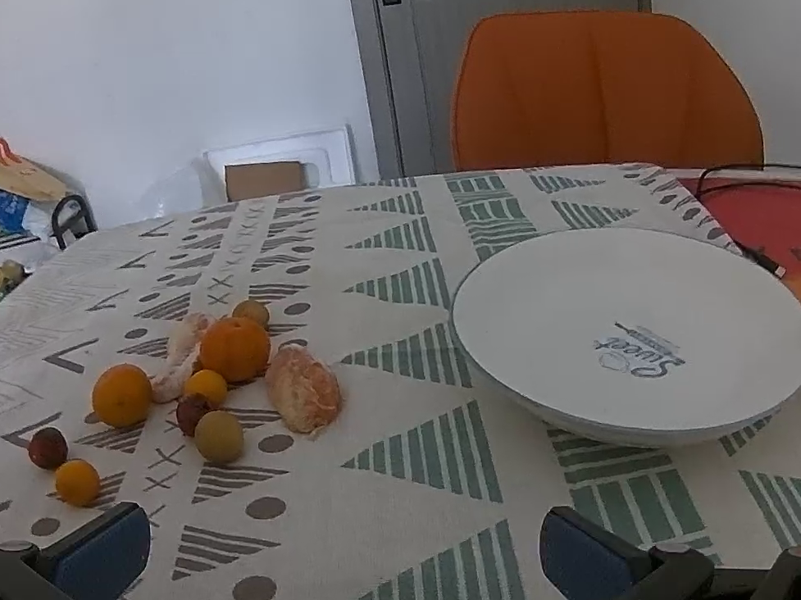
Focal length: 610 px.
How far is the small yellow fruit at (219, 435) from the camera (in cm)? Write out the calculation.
True size ~ 2.8 cm
Edges: (219, 411), (219, 463)
Size in pixels = 463 - 411 = 52 px
Distance = focal length * true size / size in pixels = 610 * 2.8 / 52 = 32.8 cm
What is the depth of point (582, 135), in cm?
81.0
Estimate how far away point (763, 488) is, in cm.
23.3
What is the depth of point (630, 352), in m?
0.329
